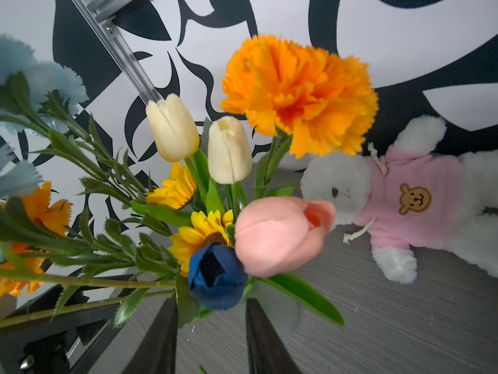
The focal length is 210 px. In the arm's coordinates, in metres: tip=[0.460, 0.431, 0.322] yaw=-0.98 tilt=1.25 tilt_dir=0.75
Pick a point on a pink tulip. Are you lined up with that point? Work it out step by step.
Pink tulip: at (282, 226)
Spot straight below the gripper: (310, 368)
Offset right in the image: about 0.035 m, after correcting for the viewing angle (in raw pixels, the point is left of the landing spot)
Offset up in the image: about 0.018 m
Image right, in the arm's axes = (cos(yaw), sin(yaw)) = (cos(-0.98), sin(-0.98)) = (0.557, -0.830)
Image up, in the arm's axes = (-sin(yaw), cos(yaw)) = (0.830, 0.557)
Move = offset right * image right + offset up * image up = 0.035 * (0.557, -0.830) + 0.018 * (0.830, 0.557) = (0.034, -0.019) m
New position = tip + move = (0.460, 0.431) + (0.034, -0.019) = (0.494, 0.412) m
Length of the move = sqrt(0.034^2 + (-0.019)^2) = 0.039 m
Lined up (within 0.02 m)? 0.039 >= 0.02, so no
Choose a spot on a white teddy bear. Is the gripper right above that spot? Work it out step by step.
White teddy bear: at (417, 196)
Spot straight below the gripper: (310, 368)
Offset right in the image: about 0.191 m
Offset up in the image: about 0.157 m
Image right, in the arm's axes = (cos(yaw), sin(yaw)) = (cos(-0.98), sin(-0.98)) = (0.557, -0.830)
Image up, in the arm's axes = (-sin(yaw), cos(yaw)) = (0.830, 0.557)
Move = offset right * image right + offset up * image up = 0.191 * (0.557, -0.830) + 0.157 * (0.830, 0.557) = (0.237, -0.071) m
New position = tip + move = (0.460, 0.431) + (0.237, -0.071) = (0.697, 0.360) m
Length of the move = sqrt(0.237^2 + (-0.071)^2) = 0.247 m
Lined up (within 0.02 m)? 0.247 >= 0.02, so no
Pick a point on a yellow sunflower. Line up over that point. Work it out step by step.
Yellow sunflower: at (176, 192)
Spot straight below the gripper: (310, 368)
Offset right in the image: about -0.050 m
Offset up in the image: about 0.094 m
Image right, in the arm's axes = (cos(yaw), sin(yaw)) = (cos(-0.98), sin(-0.98)) = (0.557, -0.830)
Image up, in the arm's axes = (-sin(yaw), cos(yaw)) = (0.830, 0.557)
Move = offset right * image right + offset up * image up = -0.050 * (0.557, -0.830) + 0.094 * (0.830, 0.557) = (0.050, 0.094) m
New position = tip + move = (0.460, 0.431) + (0.050, 0.094) = (0.510, 0.525) m
Length of the move = sqrt(0.050^2 + 0.094^2) = 0.106 m
Already lined up (within 0.02 m)? 0.106 >= 0.02, so no
